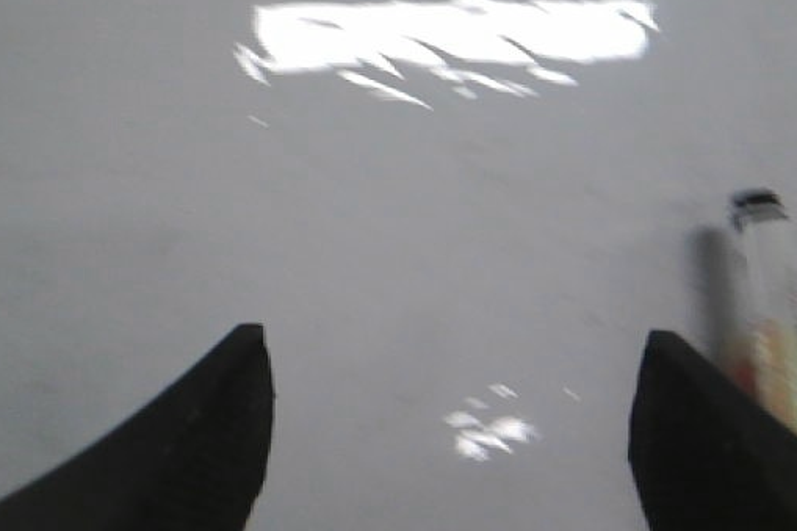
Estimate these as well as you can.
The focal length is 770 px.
1. Report fingertip-to-marker range. Reply in plain English.
Roughly 14.8 centimetres.
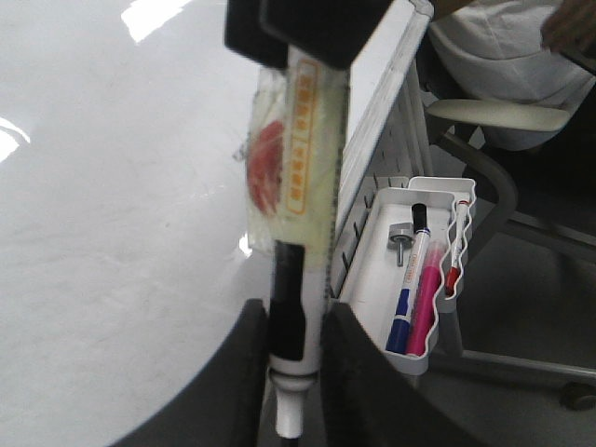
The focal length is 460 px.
2. Report fingertip-to-marker @ (400,328) range. Reply in plain English.
Roughly 30.4 centimetres.
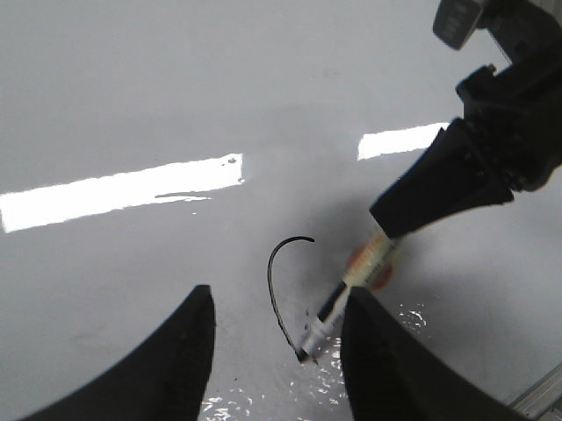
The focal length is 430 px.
3. Report fingertip-to-marker range. Reply in plain English.
Roughly 16.8 centimetres.
